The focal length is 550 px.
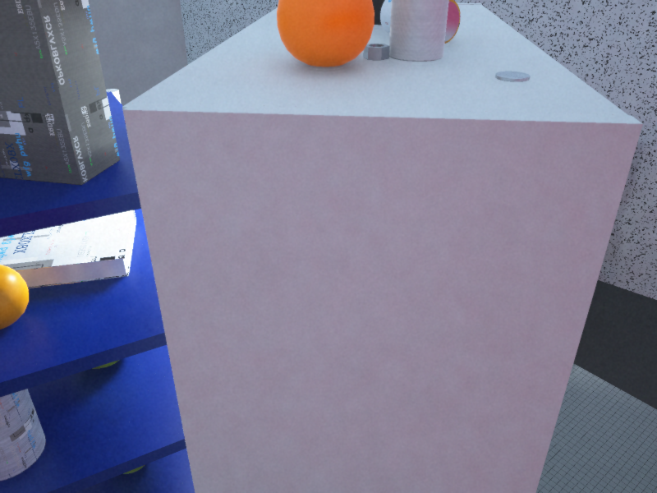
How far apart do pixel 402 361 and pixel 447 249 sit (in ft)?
0.269

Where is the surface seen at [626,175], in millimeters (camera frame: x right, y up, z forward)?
(142, 34, 261)

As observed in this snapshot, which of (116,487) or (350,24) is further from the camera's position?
(116,487)

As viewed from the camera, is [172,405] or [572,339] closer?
[572,339]

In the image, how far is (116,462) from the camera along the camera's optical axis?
1.896ft

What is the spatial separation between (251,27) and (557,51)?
8.178ft

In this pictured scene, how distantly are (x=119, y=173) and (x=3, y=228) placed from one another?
0.357 feet

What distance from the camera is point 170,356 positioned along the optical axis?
13.66 inches

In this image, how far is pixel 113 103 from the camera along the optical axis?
698 millimetres

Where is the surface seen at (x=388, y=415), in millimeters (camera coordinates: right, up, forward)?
(39, -110, 354)

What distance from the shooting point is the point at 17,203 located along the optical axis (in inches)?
17.26

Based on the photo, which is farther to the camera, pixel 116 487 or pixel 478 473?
pixel 116 487

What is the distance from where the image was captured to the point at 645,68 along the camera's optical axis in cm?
238.8

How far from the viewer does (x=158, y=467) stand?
748mm

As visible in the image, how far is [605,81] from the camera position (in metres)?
2.511

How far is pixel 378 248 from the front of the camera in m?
0.294

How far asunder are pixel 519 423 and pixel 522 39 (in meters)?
0.308
